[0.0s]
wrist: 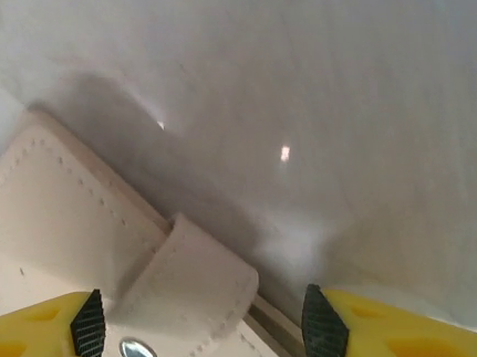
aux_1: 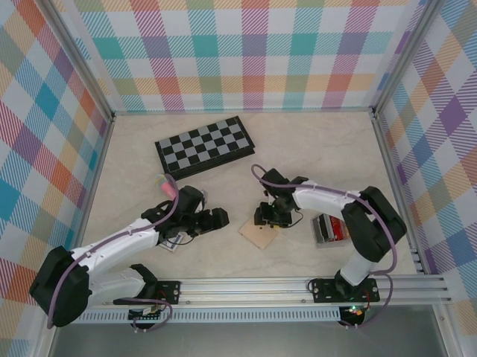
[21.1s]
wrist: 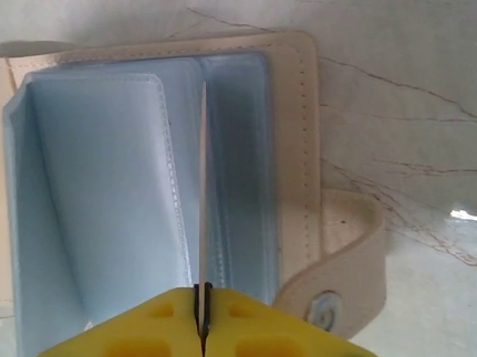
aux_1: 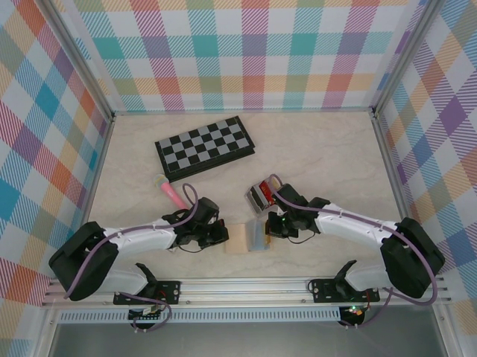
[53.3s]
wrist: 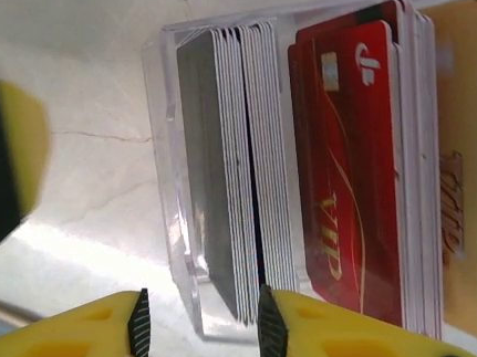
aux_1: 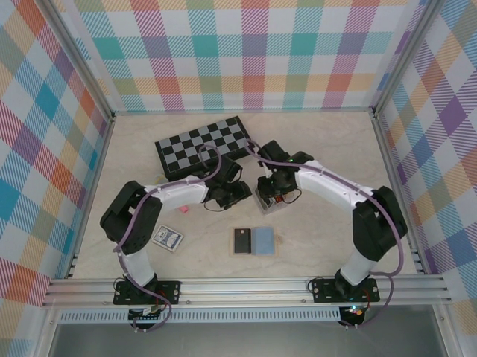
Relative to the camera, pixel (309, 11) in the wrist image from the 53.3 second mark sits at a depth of 0.165 metres.
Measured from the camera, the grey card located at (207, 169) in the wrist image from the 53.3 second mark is 0.138 metres away.
